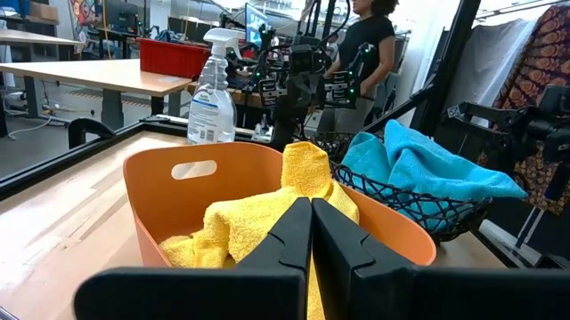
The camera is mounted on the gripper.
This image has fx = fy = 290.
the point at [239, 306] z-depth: 4 centimeters
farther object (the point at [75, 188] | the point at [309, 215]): the point at [75, 188]
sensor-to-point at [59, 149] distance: 269 centimeters
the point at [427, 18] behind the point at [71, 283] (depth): 314 centimeters
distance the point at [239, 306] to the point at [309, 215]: 5 centimeters
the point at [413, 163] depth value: 43 centimeters
